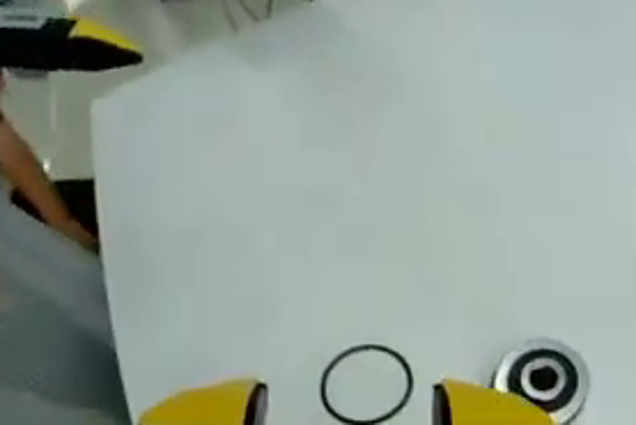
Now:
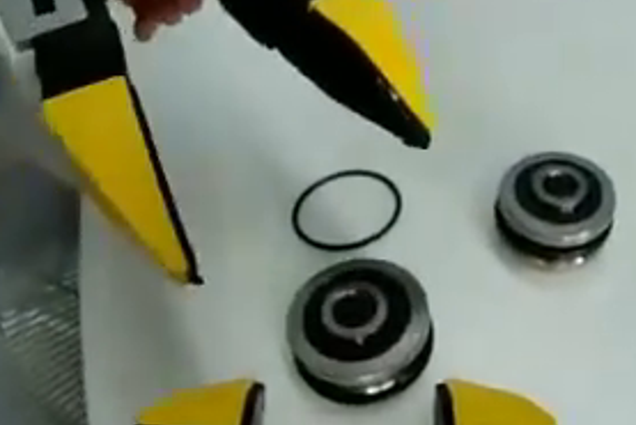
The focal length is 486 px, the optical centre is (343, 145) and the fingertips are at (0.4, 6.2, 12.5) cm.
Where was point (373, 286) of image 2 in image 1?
out of view
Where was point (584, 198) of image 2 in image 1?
[565, 386]
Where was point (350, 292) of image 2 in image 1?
out of view
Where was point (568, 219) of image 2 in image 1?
[549, 406]
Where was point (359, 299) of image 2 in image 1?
out of view
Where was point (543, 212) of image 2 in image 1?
[533, 401]
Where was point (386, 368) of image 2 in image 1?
out of view
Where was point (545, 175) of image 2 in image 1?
[531, 369]
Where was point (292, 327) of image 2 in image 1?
out of view
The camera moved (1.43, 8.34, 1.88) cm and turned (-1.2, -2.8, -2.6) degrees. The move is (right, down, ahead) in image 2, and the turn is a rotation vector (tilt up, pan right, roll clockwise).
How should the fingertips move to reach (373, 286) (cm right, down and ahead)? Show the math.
Same point in image 1: out of view, so can't triangulate
Depth ≈ 13.6 cm
Right of the camera ≈ 0.8 cm
Down from the camera ≈ 4.1 cm
Offset = (right, down, depth) − fingertips = (0.8, 4.1, 13.6) − (0.4, 6.2, 12.5) = (0.4, -2.1, 1.1) cm
If I closed now, would that point be between the fingertips? no
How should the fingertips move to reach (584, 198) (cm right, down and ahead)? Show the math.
Same point in image 1: (565, 386)
Lens distortion: too large to triangulate
Depth ≈ 14.5 cm
Right of the camera ≈ 7.9 cm
Down from the camera ≈ 1.7 cm
Offset = (right, down, depth) − fingertips = (7.9, 1.7, 14.5) − (0.4, 6.2, 12.5) = (7.5, -4.5, 2.0) cm
If I closed now, would that point be between the fingertips? no
